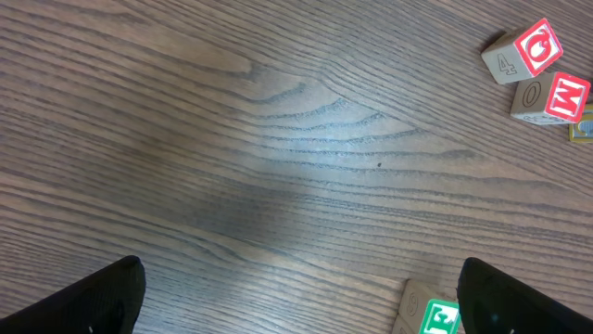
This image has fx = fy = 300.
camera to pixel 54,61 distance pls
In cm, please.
About 19 cm from the camera.
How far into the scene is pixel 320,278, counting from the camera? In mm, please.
It's 230 mm away.
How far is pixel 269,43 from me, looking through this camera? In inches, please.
Pixel 269,43 sits about 8 in away.
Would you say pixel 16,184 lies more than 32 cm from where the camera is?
Nope
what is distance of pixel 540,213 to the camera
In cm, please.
The depth is 26 cm.
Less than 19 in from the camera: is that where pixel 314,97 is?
Yep
